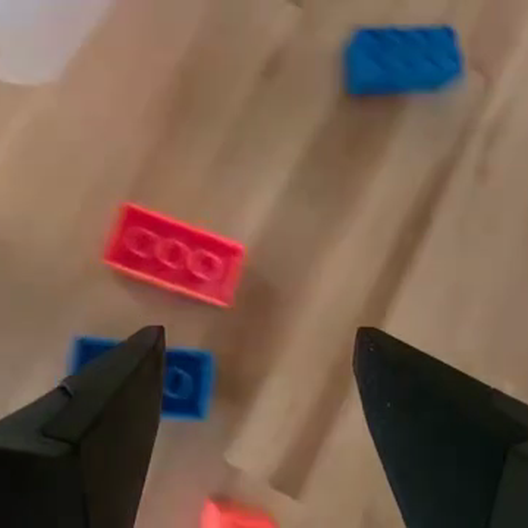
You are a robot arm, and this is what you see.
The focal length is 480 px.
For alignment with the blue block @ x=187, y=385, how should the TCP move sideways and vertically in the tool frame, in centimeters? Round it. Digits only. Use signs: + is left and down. (3, 7)
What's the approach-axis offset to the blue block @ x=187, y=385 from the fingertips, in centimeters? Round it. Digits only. 9
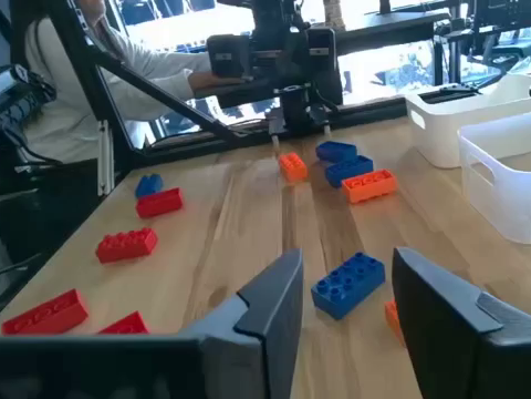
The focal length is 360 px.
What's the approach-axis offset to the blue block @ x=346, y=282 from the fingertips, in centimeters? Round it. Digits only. 17
